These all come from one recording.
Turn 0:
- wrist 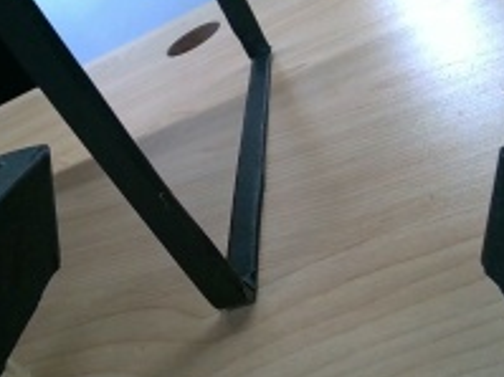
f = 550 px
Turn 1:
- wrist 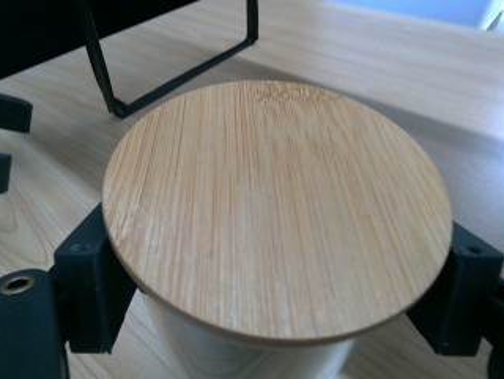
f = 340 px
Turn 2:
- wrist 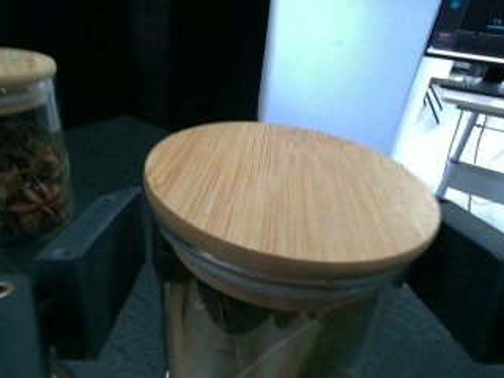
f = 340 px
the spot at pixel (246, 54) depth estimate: 147.9 cm
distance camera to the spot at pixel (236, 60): 148.1 cm
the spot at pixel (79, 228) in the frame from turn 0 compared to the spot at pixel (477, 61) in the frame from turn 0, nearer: the spot at pixel (477, 61) in the frame from turn 0
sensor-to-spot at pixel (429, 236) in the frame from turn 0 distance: 17.1 cm
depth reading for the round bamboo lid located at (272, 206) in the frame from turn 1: 5.4 cm
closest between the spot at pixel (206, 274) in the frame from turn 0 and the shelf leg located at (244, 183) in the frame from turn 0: the spot at pixel (206, 274) in the frame from turn 0
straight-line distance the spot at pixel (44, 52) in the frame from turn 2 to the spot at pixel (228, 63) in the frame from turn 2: 70.9 cm
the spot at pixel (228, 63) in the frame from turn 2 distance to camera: 147.9 cm
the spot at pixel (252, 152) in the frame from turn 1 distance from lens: 6.2 cm
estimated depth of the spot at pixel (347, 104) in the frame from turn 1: 7.3 cm
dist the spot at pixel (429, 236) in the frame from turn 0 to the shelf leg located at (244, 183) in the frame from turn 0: 8.8 cm
